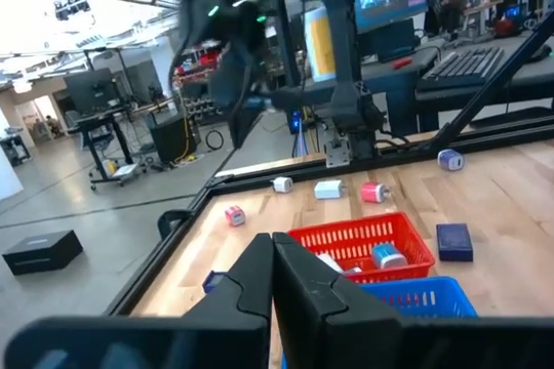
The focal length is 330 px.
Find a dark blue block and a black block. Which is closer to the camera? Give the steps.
Dark blue block: at (453, 236), depth ≈ 41.2 cm
Black block: at (45, 251), depth ≈ 260.5 cm
Depths: 41.2 < 260.5
Answer: dark blue block
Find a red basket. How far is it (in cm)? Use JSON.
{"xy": [346, 239], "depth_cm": 44.2}
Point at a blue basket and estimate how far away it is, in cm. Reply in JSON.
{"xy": [426, 297], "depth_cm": 30.8}
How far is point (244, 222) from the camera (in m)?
0.642
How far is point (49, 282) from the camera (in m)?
2.438
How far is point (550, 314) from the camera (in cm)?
30.3
